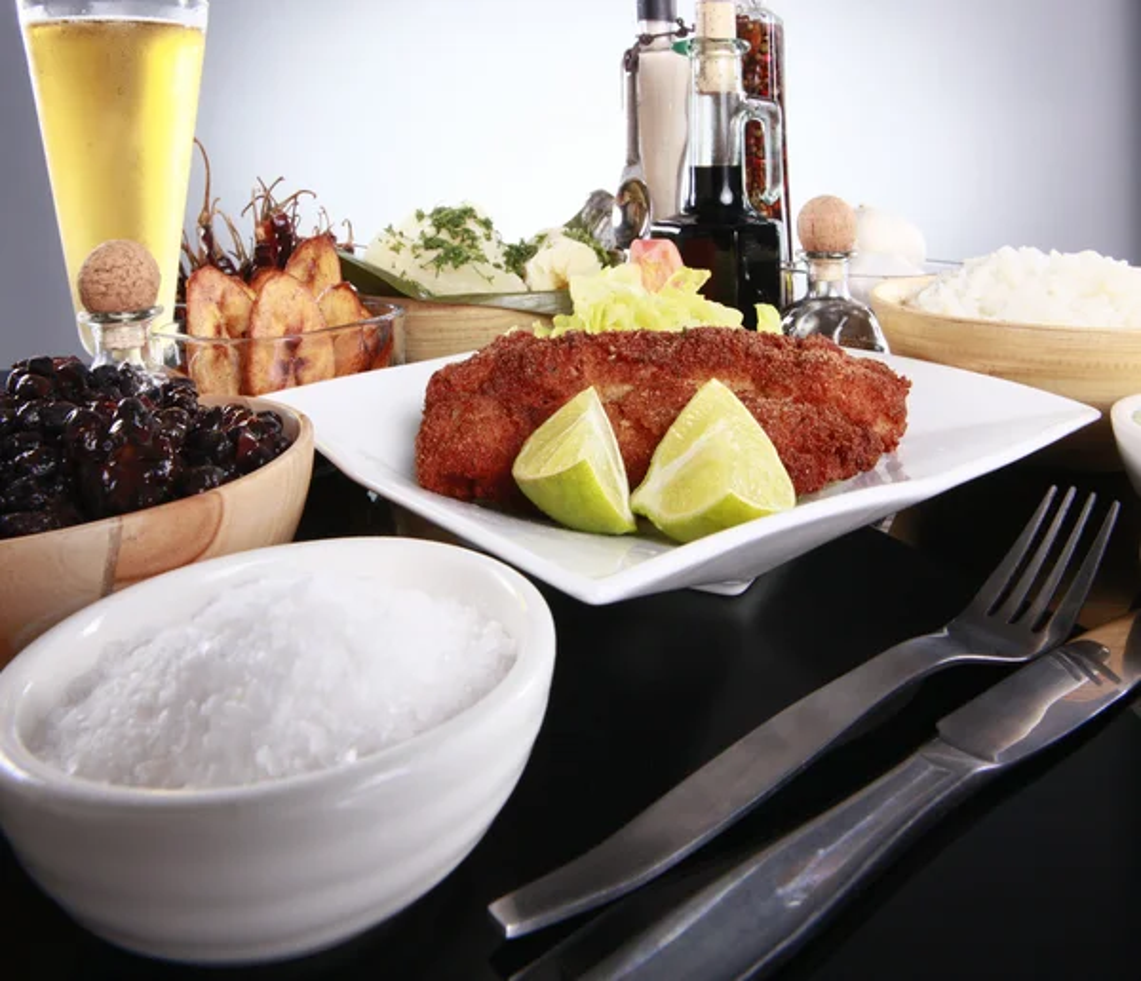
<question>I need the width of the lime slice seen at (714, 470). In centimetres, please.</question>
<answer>About 4.0 centimetres.</answer>
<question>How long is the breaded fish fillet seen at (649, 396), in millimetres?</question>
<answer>About 170 millimetres.</answer>
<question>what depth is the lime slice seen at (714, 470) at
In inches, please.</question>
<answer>About 19.9 inches.</answer>
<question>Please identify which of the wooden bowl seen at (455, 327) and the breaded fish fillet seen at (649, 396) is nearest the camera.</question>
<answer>The breaded fish fillet.</answer>
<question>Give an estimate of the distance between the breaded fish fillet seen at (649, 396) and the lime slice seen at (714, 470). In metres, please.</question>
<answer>About 0.068 metres.</answer>
